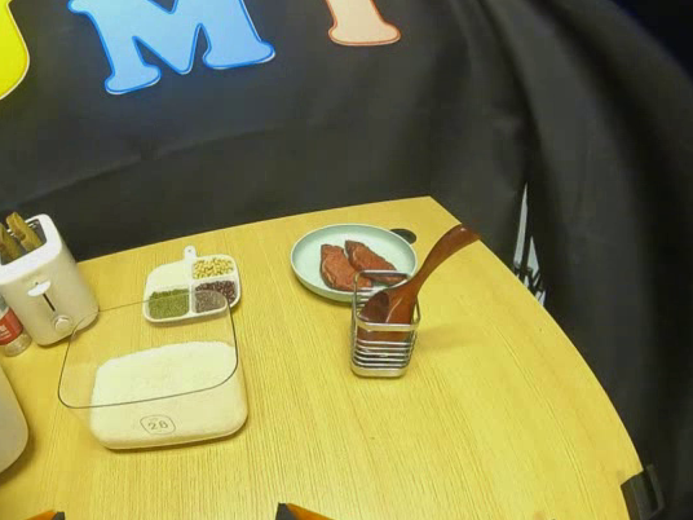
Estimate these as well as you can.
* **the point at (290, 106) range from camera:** 82.5 centimetres.
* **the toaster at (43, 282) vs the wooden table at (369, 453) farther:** The toaster.
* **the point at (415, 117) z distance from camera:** 91.9 centimetres.
